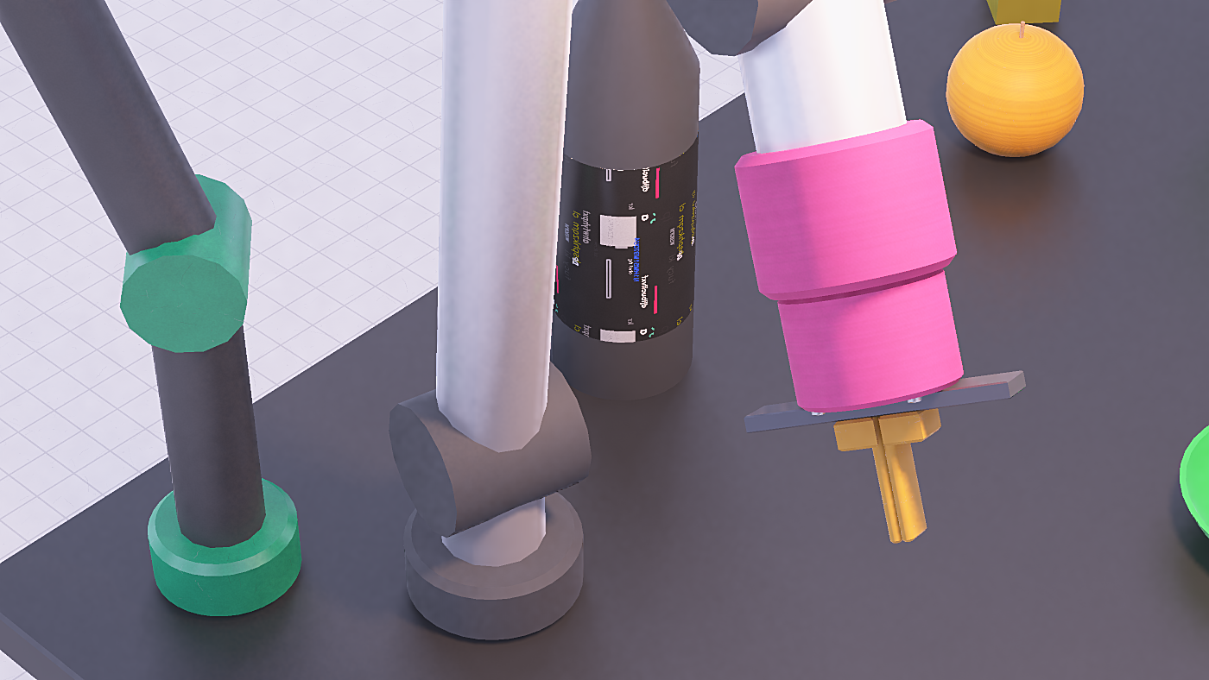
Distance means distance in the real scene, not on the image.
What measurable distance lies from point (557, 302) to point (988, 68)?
318 mm

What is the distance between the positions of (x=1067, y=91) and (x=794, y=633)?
16.80 inches

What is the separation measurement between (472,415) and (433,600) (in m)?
0.11

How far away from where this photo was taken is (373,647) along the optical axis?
119.4 centimetres

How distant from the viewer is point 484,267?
1.06 metres

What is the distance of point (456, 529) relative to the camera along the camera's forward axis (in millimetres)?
1145

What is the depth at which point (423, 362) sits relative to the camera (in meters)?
1.36

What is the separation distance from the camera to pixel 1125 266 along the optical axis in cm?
142.2

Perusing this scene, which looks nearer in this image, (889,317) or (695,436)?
(889,317)

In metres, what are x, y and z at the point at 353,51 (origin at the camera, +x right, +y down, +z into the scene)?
(-0.295, -0.340, 2.957)

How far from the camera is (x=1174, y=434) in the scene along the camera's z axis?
131.1cm

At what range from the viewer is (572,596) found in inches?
47.47

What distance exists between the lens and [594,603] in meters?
1.22

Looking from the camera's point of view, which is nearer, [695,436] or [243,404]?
[243,404]

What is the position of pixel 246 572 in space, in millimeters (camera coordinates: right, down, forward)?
(-170, 110, 1191)

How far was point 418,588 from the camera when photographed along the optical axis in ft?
3.92

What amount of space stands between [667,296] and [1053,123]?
302mm

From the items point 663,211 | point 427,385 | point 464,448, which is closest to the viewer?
point 464,448

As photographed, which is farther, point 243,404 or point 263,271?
point 263,271

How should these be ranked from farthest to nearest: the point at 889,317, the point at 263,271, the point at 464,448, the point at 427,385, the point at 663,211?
the point at 263,271, the point at 427,385, the point at 663,211, the point at 464,448, the point at 889,317

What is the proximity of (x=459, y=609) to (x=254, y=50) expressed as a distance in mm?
1868

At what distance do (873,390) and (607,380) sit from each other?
51.1 cm

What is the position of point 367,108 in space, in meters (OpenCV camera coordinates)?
(-0.270, -0.264, 2.865)
